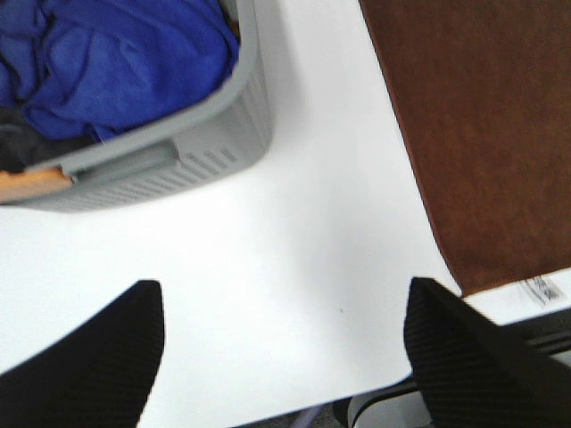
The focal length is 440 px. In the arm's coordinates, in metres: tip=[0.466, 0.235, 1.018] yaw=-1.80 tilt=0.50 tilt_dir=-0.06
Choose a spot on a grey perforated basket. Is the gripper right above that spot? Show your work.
Grey perforated basket: pixel (193, 147)
Spot straight below the gripper: (304, 270)
Error right in the image ≈ -0.068 m
Error up in the image ≈ 0.081 m
Image right, in the arm's axes = (cos(yaw), sin(yaw)) = (cos(-1.80), sin(-1.80)) = (-0.227, -0.974)
Image up, in the arm's axes = (-sin(yaw), cos(yaw)) = (0.974, -0.227)
Move = error right × image right + error up × image up = -0.068 × (-0.227, -0.974) + 0.081 × (0.974, -0.227) = (0.094, 0.048) m
Target = tip + move = (0.466, 0.235) + (0.094, 0.048) = (0.560, 0.283) m
Length of the move = √(0.094² + 0.048²) = 0.106 m
Lined up (within 0.02 m)? 0.106 ≥ 0.02, so no
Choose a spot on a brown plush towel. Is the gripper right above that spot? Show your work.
Brown plush towel: pixel (476, 70)
Spot straight below the gripper: (304, 270)
Error right in the image ≈ 0.162 m
Error up in the image ≈ 0.191 m
Image right, in the arm's axes = (cos(yaw), sin(yaw)) = (cos(-1.80), sin(-1.80)) = (-0.227, -0.974)
Image up, in the arm's axes = (-sin(yaw), cos(yaw)) = (0.974, -0.227)
Move = error right × image right + error up × image up = 0.162 × (-0.227, -0.974) + 0.191 × (0.974, -0.227) = (0.149, -0.201) m
Target = tip + move = (0.466, 0.235) + (0.149, -0.201) = (0.615, 0.034) m
Length of the move = √(0.149² + (-0.201)²) = 0.250 m
Lined up (within 0.02 m)? 0.250 ≥ 0.02, so no
